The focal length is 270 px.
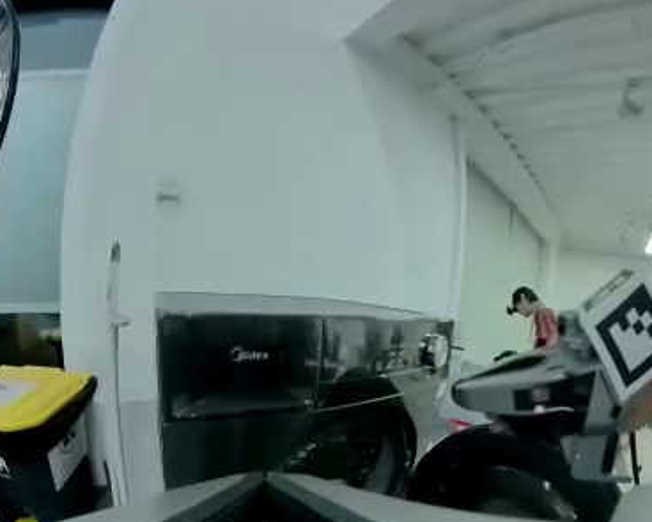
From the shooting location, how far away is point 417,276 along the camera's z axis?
178.0 cm

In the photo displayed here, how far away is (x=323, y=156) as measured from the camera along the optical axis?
1.341 m

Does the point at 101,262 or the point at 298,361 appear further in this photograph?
the point at 101,262

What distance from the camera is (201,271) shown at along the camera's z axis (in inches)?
37.79

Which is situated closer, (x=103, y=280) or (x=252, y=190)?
(x=103, y=280)

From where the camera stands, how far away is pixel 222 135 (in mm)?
1046

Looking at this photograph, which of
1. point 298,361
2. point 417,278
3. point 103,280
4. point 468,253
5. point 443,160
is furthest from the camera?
point 468,253

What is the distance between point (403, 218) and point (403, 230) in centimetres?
7.4

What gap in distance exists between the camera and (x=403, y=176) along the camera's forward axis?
1.708 meters

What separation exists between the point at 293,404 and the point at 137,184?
952 millimetres

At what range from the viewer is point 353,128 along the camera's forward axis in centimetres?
147.4

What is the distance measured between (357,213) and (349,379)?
117.2 centimetres

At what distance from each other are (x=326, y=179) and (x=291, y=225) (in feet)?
1.023

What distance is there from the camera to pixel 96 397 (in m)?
0.636

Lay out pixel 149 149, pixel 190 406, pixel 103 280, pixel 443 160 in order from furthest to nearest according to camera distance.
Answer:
pixel 443 160 > pixel 149 149 > pixel 103 280 > pixel 190 406

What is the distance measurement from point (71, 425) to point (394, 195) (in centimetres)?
184.6

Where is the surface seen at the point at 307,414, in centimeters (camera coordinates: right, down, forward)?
(-1.8, 20.7, 32.2)

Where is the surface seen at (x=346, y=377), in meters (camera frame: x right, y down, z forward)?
(0.034, 0.164, 0.361)

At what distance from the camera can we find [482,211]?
279.7 cm

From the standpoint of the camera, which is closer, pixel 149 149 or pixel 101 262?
pixel 101 262

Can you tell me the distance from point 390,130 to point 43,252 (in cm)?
195.2

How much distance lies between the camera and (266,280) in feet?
3.701

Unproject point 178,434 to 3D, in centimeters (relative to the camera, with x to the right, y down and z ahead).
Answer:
(-16.6, 19.5, 23.0)
